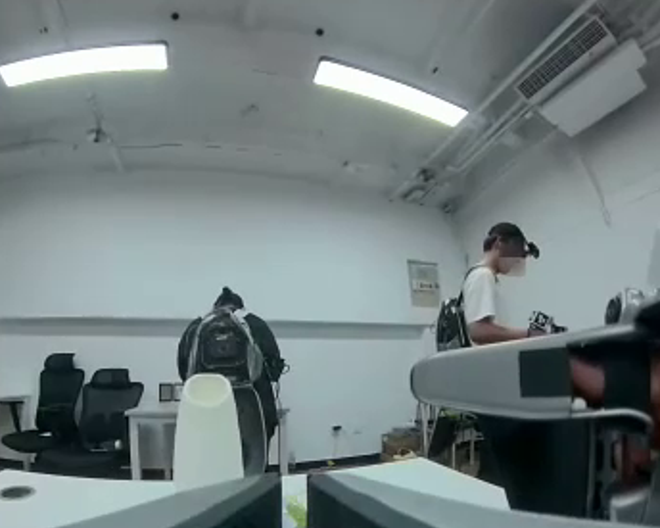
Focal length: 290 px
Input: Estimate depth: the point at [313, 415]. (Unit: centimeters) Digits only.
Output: 245
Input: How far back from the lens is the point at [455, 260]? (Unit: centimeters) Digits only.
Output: 362
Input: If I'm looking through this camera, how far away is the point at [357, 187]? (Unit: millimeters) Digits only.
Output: 3455
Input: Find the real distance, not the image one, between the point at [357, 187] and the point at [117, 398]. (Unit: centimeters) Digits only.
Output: 321
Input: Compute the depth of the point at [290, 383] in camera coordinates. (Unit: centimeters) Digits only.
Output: 249
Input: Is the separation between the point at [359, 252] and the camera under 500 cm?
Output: yes
